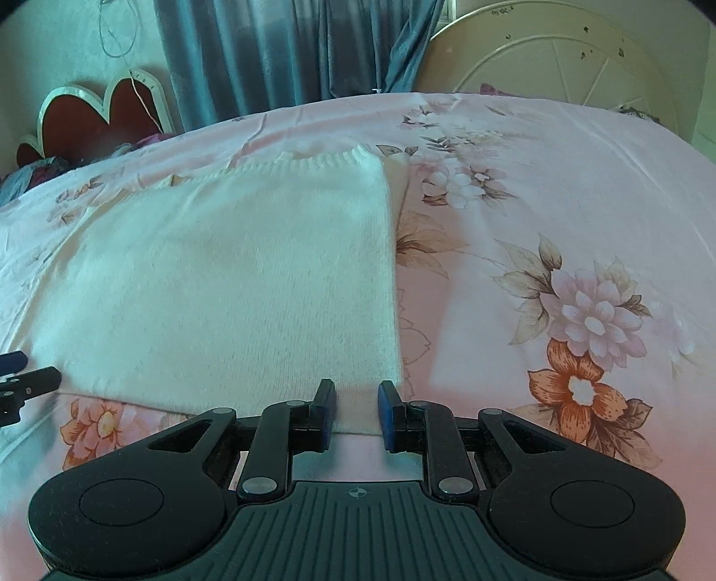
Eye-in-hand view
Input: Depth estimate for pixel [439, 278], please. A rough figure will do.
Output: 0.21 m
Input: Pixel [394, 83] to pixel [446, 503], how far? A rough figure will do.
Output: 1.59 m
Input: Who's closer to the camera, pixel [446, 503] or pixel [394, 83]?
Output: Pixel [446, 503]
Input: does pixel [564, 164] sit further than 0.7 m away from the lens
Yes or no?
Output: No
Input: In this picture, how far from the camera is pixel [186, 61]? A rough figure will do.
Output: 1.07 m
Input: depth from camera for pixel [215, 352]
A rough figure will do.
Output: 0.18 m
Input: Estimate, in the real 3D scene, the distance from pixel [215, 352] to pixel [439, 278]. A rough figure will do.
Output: 0.14 m
